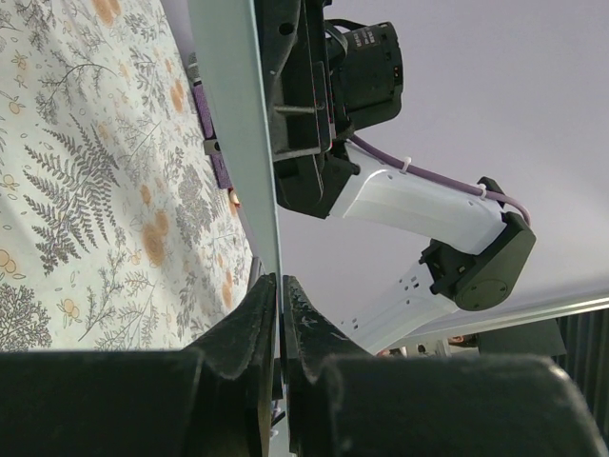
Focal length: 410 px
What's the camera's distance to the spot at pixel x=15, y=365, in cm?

3.2 centimeters

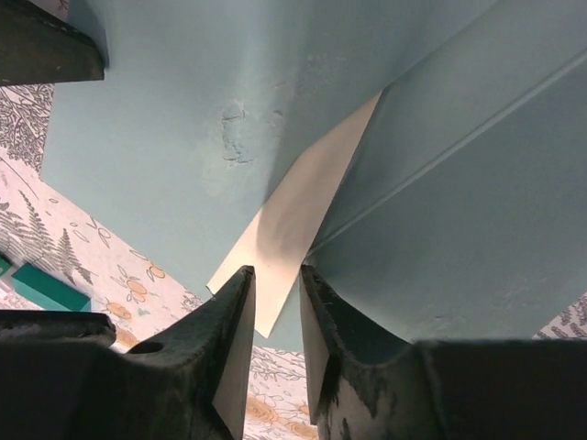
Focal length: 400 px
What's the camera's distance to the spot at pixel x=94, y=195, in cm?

17.6 centimeters

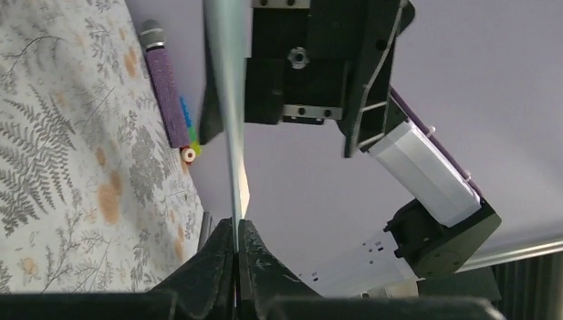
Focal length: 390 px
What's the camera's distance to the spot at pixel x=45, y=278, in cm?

28.1 centimeters

